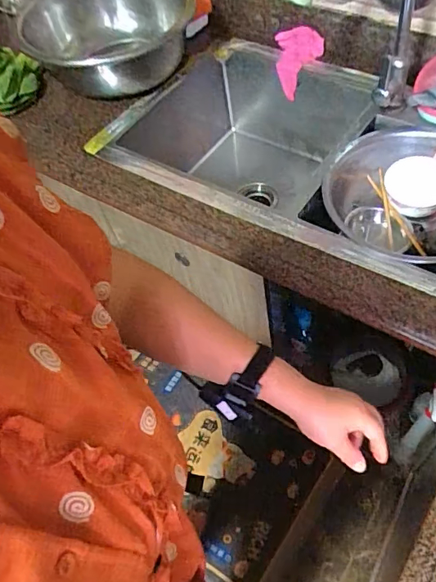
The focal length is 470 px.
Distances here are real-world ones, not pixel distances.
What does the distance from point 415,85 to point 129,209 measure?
0.638 m

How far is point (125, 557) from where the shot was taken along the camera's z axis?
25.6 centimetres

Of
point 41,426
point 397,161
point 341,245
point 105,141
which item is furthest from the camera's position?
point 105,141

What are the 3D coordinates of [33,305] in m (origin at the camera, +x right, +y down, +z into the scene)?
(-0.093, 0.011, 0.261)

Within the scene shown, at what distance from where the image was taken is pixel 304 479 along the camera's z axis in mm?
1300

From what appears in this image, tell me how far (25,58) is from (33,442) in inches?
45.35

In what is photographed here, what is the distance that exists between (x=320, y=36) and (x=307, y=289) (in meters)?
0.626

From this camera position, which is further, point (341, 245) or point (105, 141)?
point (105, 141)

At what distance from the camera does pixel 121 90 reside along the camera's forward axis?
1.078m

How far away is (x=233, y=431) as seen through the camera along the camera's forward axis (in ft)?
4.631

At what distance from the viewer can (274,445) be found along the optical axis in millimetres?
1361

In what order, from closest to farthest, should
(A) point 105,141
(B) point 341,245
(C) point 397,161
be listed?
1. (B) point 341,245
2. (C) point 397,161
3. (A) point 105,141

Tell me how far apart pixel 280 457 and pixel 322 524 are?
21.8 cm

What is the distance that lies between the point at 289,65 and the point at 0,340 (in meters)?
1.056

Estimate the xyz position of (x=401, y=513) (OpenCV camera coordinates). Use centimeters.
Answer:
(49.7, 60.4, 116.2)

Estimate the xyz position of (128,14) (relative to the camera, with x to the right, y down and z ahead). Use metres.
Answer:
(-0.189, -0.619, 1.188)

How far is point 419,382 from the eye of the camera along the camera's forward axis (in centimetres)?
123.6

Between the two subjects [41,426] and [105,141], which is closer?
[41,426]

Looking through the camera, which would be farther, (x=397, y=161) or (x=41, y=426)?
(x=397, y=161)

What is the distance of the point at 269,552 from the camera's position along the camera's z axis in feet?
3.981

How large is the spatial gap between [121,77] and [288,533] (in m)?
1.185

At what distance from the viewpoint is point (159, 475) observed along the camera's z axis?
295mm

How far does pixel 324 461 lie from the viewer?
1.301 metres
